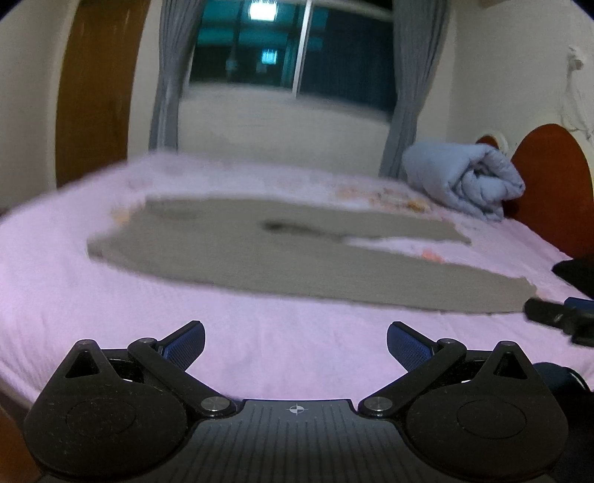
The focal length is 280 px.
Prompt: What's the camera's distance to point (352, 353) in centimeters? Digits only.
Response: 28.1

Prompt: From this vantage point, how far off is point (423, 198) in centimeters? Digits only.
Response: 120.4

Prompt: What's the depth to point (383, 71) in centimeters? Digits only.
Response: 172.0

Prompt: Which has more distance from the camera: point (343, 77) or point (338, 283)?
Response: point (343, 77)

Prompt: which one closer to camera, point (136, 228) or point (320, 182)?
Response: point (136, 228)

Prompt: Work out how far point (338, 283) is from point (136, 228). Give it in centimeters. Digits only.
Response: 37.1

